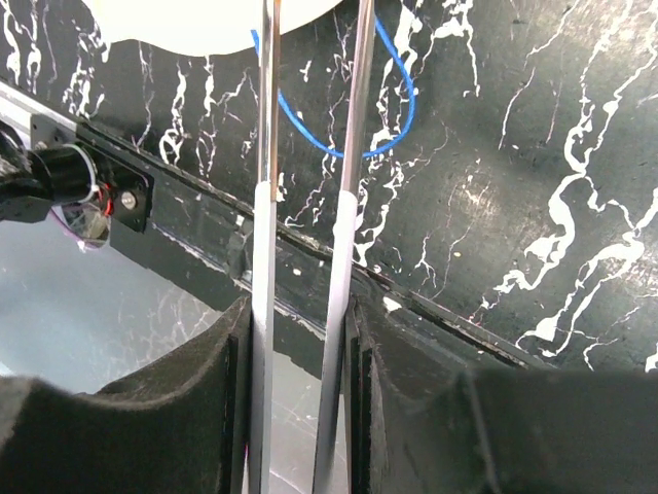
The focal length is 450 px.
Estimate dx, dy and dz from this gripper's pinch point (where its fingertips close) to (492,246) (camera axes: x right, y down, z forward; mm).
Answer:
(128, -19, 177)

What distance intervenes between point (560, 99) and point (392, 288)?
0.18 meters

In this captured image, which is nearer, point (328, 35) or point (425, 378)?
point (425, 378)

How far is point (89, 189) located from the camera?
489 mm

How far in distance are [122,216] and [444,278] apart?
1.194 feet

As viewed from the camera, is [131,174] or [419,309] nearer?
[419,309]

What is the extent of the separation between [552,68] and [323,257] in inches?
8.85

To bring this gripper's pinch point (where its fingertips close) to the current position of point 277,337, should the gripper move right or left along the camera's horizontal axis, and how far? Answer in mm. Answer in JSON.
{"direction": "left", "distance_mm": 44}

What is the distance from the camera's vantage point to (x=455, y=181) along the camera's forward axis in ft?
1.07

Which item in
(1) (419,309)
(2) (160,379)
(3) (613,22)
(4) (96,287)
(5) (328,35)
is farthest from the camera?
(4) (96,287)

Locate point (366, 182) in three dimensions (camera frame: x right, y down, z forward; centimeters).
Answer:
(3.0, -5.1, 35.8)

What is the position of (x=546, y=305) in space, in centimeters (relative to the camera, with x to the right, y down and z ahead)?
(15.7, 4.2, 32.0)

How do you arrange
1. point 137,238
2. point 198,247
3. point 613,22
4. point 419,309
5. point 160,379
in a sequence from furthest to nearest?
1. point 137,238
2. point 198,247
3. point 419,309
4. point 613,22
5. point 160,379

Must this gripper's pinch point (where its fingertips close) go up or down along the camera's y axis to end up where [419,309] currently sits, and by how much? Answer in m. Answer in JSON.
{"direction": "down", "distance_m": 0.033}

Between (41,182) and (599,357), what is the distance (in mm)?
506

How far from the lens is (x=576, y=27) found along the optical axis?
0.27m

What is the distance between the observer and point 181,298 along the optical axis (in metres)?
0.50

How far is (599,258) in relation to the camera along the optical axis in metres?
0.29

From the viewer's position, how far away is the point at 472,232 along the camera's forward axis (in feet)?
1.08

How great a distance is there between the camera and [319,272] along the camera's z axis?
1.337ft

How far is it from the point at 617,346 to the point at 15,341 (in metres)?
0.84

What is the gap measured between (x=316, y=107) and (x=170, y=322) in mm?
317

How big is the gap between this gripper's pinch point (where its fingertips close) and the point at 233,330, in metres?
0.05

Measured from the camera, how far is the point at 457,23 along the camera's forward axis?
0.971 feet

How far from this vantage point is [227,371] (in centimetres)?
8.8

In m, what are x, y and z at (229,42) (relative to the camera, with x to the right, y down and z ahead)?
(-0.084, -0.171, 0.374)

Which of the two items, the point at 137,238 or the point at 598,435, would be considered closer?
the point at 598,435
